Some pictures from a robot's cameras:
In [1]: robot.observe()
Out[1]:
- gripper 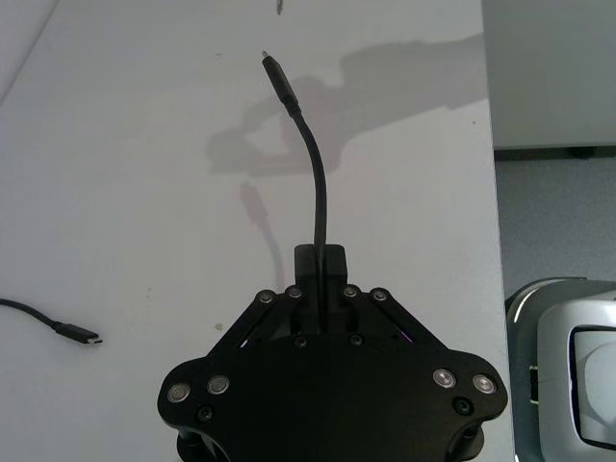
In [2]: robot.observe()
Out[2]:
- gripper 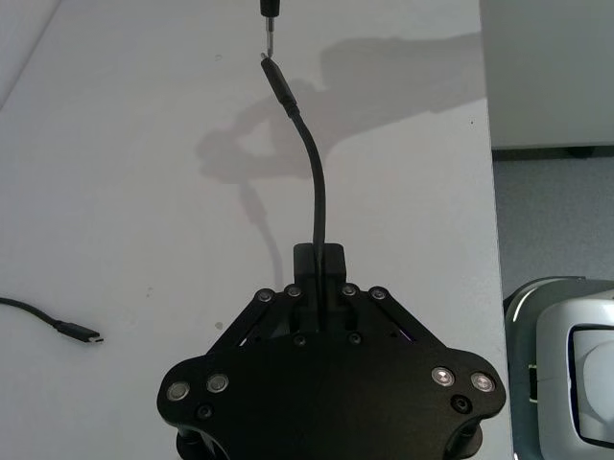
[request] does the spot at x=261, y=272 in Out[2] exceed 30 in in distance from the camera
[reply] Nope.
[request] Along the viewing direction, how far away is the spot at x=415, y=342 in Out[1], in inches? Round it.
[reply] 5 in.
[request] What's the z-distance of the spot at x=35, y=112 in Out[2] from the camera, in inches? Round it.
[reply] 15 in.
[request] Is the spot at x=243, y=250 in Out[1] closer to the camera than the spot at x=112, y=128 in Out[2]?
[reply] Yep.
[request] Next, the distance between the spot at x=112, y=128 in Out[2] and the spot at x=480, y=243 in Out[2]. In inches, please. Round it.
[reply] 12 in.
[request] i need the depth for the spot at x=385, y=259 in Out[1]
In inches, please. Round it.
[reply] 10 in.
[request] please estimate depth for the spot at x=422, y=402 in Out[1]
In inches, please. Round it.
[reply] 4 in.
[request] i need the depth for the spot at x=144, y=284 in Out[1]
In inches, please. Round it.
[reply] 10 in.
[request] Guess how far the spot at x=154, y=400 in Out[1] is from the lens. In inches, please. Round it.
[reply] 9 in.
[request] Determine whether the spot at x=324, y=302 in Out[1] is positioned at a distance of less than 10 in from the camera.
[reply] Yep.
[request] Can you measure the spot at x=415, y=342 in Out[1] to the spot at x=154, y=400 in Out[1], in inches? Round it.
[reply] 7 in.
